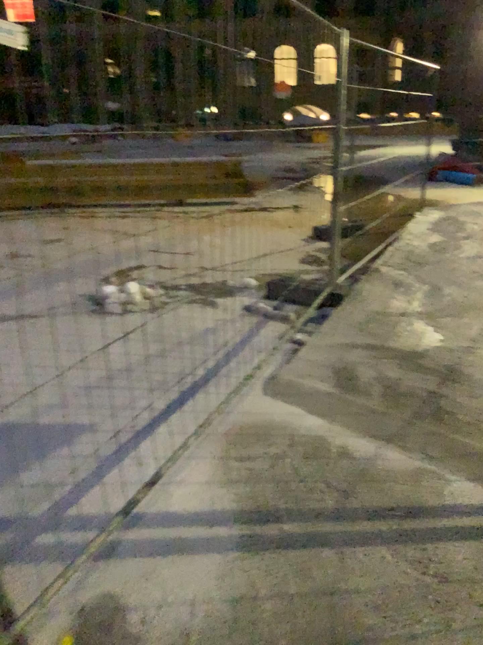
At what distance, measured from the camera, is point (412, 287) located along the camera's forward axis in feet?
14.0

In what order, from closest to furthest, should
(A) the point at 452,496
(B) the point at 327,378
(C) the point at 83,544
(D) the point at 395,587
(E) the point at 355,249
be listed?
(D) the point at 395,587
(C) the point at 83,544
(A) the point at 452,496
(B) the point at 327,378
(E) the point at 355,249

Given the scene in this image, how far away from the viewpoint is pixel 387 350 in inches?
129

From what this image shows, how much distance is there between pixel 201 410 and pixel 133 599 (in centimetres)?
117

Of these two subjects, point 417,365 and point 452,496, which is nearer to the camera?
point 452,496

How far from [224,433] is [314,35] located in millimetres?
2425

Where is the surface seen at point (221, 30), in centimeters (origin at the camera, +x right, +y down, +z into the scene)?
(-7, -110, 207)

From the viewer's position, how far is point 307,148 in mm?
3309

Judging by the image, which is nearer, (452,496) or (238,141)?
(452,496)

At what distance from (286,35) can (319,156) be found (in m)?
0.90

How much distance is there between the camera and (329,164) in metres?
3.83

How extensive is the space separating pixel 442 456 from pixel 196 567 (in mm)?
1183

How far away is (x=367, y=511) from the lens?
2.02 meters

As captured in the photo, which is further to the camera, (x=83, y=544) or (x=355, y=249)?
(x=355, y=249)

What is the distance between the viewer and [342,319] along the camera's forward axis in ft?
12.3

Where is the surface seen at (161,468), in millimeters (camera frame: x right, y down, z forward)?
(-337, 649, 2270)

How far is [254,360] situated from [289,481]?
3.71ft

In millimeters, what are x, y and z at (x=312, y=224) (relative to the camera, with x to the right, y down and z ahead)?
(482, -614, 3607)

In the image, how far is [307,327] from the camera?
3666mm

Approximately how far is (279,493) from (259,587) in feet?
1.54

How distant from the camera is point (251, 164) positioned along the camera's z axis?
2.56 metres

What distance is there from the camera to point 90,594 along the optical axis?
1.66 m

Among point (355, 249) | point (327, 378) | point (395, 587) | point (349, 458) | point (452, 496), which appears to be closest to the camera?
point (395, 587)
